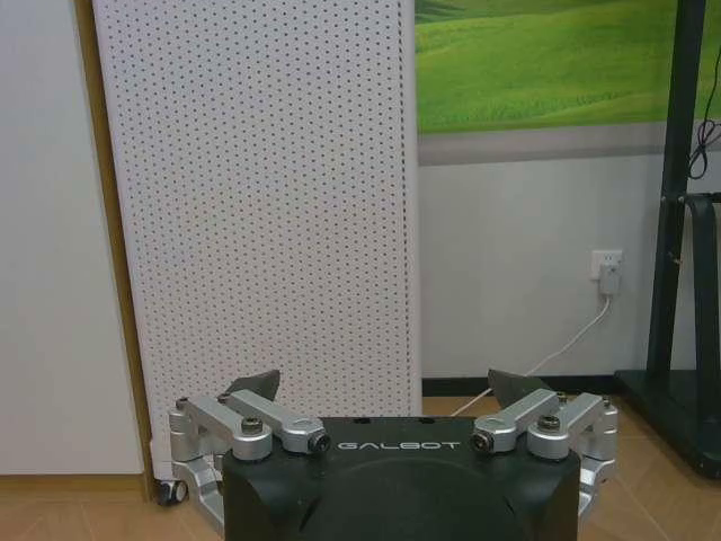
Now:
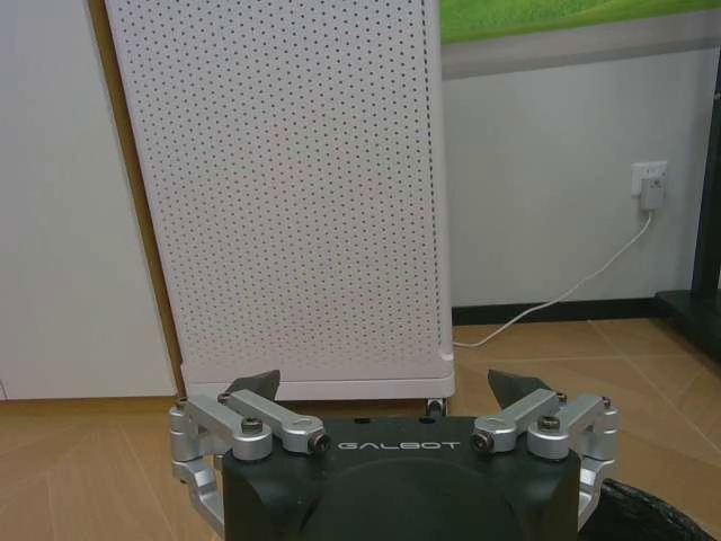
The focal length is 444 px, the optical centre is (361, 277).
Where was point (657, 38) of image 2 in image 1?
[610, 143]
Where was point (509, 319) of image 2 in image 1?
[479, 392]
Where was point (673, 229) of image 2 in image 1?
[629, 312]
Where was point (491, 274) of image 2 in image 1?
[461, 348]
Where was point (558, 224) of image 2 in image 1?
[524, 303]
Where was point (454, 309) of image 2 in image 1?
[425, 378]
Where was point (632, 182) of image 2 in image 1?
[591, 266]
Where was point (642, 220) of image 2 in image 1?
[601, 303]
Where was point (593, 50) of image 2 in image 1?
[554, 148]
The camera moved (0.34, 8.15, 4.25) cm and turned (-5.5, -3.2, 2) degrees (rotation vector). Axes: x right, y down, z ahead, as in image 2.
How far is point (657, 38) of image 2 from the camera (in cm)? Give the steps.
Match in image 1: (610, 143)
Lens distortion: small
Corrected for the turn = (610, 143) rotated by (5.5, 3.2, -2) degrees = (648, 80)
Parallax in y = 80 - 38 = 42 px
Pixels from centre = 80 - 277 = -197 px
Depth = (focal length * move down - pixels from centre * move ahead) / parallax = (444 * 8.15 - (-197) * 4.25) / 42 = (3618.6 - (-837.25)) / 42 = 4455.85 / 42 = 106.1 cm
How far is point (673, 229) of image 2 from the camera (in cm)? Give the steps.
Match in image 1: (629, 312)
Lens distortion: small
Corrected for the turn = (629, 312) rotated by (5.5, 3.2, -2) degrees = (664, 260)
Parallax in y = 260 - 229 = 31 px
Pixels from centre = 260 - 277 = -17 px
Depth = (focal length * move down - pixels from centre * move ahead) / parallax = (444 * 8.15 - (-17) * 4.25) / 31 = (3618.6 - (-72.25)) / 31 = 3690.85 / 31 = 119.1 cm
